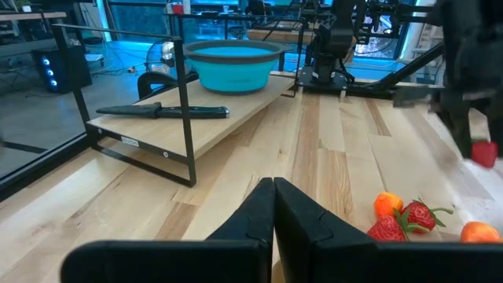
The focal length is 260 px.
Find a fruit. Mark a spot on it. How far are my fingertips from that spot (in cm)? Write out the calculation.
Where the fingertips would meet: at (276, 188), depth ≈ 11.0 cm
Fruit: at (388, 201), depth ≈ 27.8 cm
Ahead = object depth - fingertip depth = 27.8 - 11.0 = 16.8 cm
Right of the fingertips ≈ 13.9 cm
Down from the fingertips ≈ 4.4 cm
Distance = √(ahead² + right² + down²) = √(16.8² + 13.9² + 4.4²) = 22.2 cm
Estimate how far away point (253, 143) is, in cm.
43.2
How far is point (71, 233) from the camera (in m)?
0.259
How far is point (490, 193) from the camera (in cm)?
33.2
